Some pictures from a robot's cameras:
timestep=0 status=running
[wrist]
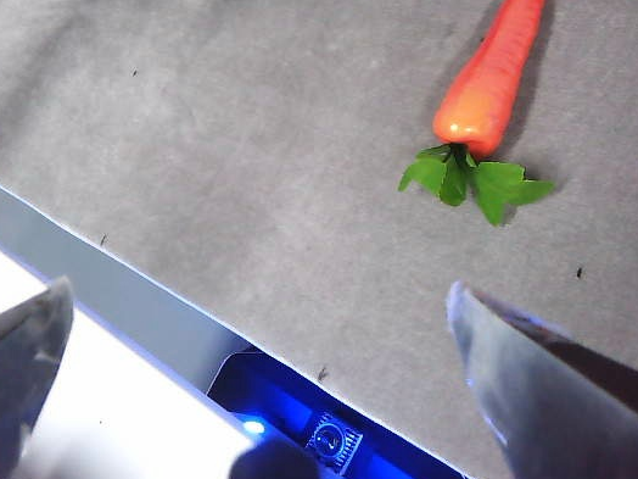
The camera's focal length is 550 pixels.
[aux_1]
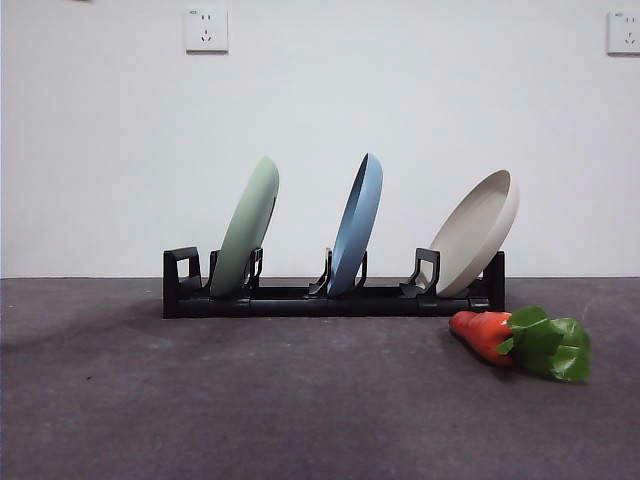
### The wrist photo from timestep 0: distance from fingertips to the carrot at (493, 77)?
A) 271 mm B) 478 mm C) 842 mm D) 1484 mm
A

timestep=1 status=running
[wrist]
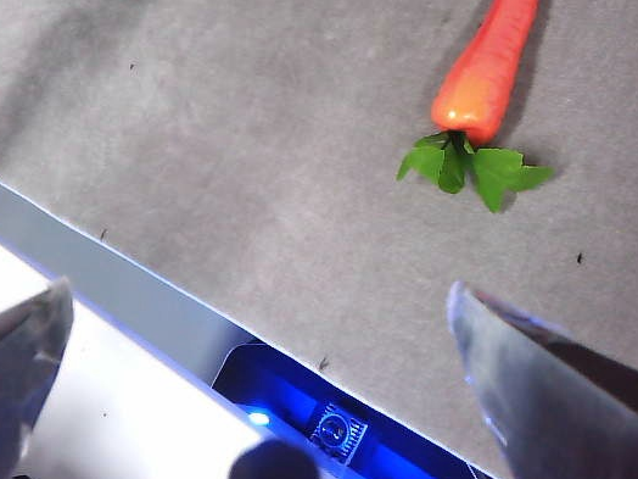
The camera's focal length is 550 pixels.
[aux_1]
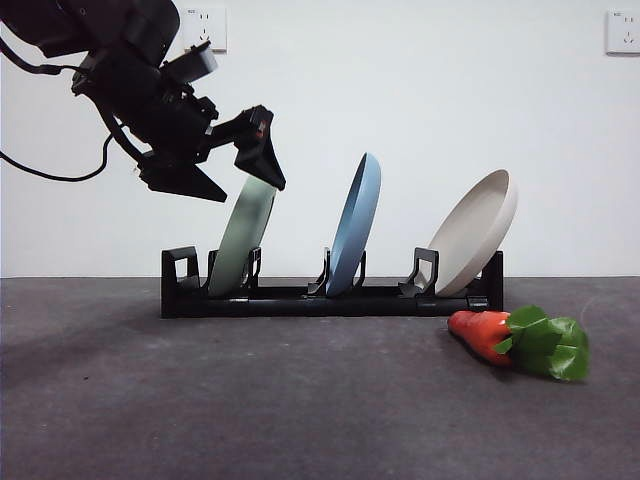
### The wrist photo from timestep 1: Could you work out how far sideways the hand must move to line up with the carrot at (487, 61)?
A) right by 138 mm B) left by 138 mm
A

